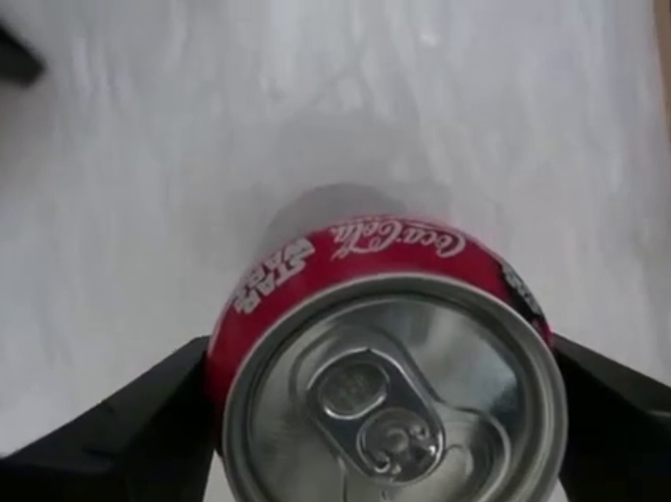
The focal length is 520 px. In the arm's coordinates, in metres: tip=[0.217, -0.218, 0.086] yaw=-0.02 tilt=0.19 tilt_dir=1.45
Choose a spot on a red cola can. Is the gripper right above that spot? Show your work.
Red cola can: pixel (386, 400)
Spot straight below the gripper: (376, 370)
Offset right in the picture ≈ -0.001 m
Offset up in the picture ≈ 0.005 m (measured in the arm's xy plane; from this camera angle, the point appears below the landing spot)
Picture right, in the arm's axes = (cos(yaw), sin(yaw)) = (cos(-0.02), sin(-0.02)) = (1.000, -0.020)
Picture up, in the arm's axes = (-sin(yaw), cos(yaw)) = (0.020, 1.000)
Move = offset right × picture right + offset up × picture up = -0.001 × (1.000, -0.020) + 0.005 × (0.020, 1.000) = (-0.001, 0.005) m
Target = tip + move = (0.217, -0.218) + (-0.001, 0.005) = (0.216, -0.213) m
Length of the move = √((-0.001)² + 0.005²) = 0.005 m
Lined up (within 0.02 m)? 0.005 < 0.02, so yes
